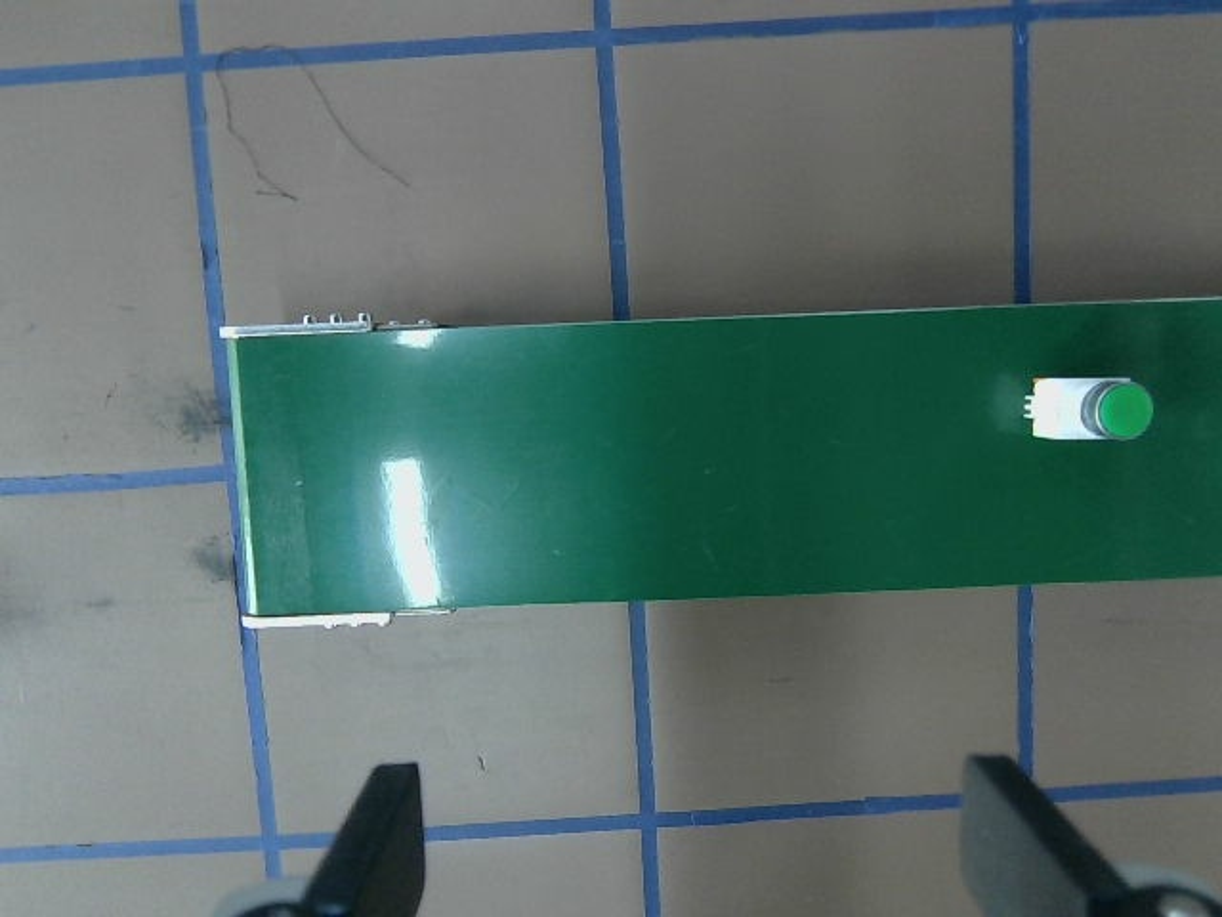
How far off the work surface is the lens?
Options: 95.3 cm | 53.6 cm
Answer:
53.6 cm
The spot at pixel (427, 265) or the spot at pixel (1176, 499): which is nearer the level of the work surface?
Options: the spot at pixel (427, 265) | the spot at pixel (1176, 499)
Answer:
the spot at pixel (427, 265)
